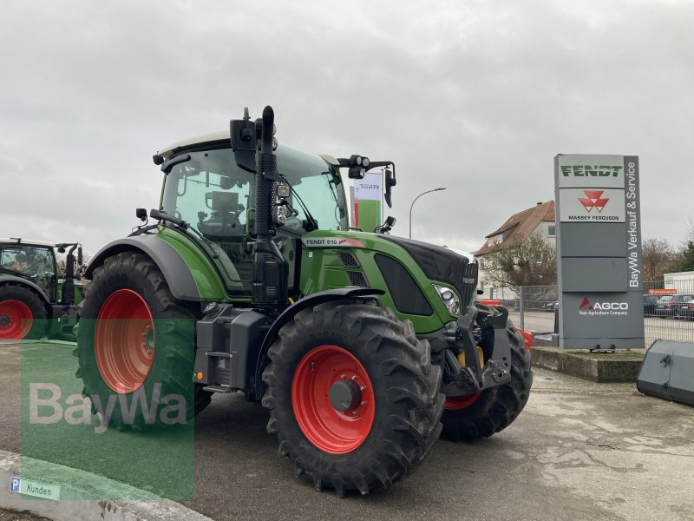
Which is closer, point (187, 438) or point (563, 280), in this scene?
point (187, 438)

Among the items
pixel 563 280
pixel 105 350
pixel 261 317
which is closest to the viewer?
pixel 261 317

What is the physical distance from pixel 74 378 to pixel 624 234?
28.0 ft

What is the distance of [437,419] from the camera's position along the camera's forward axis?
3355 millimetres

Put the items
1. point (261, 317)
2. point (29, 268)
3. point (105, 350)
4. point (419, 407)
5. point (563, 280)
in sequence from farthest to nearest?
point (29, 268), point (563, 280), point (105, 350), point (261, 317), point (419, 407)

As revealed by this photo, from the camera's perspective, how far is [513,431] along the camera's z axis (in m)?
5.24

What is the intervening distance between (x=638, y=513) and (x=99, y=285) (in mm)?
4519

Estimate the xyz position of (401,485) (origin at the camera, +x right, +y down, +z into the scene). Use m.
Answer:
(0.35, 1.45, 3.66)

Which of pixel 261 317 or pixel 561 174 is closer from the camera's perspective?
pixel 261 317

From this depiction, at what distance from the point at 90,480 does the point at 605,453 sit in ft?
12.5

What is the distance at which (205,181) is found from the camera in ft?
16.8

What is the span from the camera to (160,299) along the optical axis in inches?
181

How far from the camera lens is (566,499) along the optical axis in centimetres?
352

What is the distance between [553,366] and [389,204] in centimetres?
533

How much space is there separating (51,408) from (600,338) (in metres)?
7.91

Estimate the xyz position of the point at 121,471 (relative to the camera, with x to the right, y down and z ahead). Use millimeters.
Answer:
(-1471, 1380, 3705)

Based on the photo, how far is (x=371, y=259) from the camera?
13.5 ft

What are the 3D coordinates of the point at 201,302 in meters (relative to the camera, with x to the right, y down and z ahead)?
(-1.21, 0.35, 4.71)

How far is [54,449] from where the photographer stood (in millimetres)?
4102

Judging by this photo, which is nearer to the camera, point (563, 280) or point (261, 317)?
point (261, 317)

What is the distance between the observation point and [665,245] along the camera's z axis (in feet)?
164

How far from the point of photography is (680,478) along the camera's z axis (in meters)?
3.99

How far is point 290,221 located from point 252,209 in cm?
37
